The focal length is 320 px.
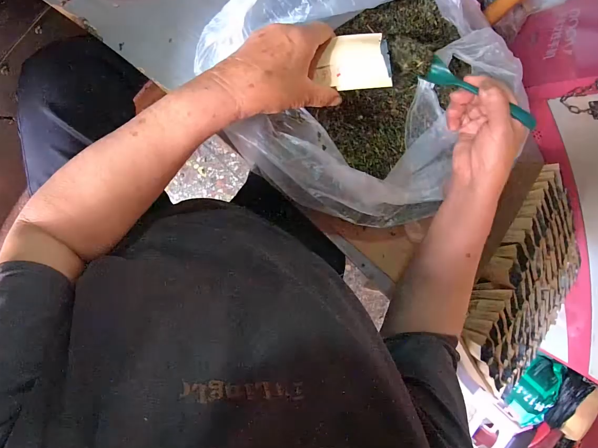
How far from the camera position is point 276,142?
0.924 feet

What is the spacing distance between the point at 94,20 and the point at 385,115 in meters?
0.386

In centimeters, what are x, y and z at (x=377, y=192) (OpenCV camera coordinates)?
(8.1, -3.2, 32.2)

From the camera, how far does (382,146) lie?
35.8 cm

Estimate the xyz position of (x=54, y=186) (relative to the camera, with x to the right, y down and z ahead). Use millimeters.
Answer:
(-182, -31, 191)

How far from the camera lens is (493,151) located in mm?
237

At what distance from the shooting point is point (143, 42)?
305 mm

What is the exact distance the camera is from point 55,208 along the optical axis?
187 mm

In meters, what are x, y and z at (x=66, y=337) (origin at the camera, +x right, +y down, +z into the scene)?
(-0.134, 0.068, 0.145)

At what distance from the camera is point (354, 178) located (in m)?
0.308

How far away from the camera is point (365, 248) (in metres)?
0.417

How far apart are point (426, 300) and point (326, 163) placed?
17.0cm

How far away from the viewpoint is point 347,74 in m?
0.268

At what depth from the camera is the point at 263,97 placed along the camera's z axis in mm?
231

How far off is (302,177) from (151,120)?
140 millimetres

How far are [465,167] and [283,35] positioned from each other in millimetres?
196

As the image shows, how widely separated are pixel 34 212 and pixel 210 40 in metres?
0.219

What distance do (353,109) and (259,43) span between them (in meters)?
0.164
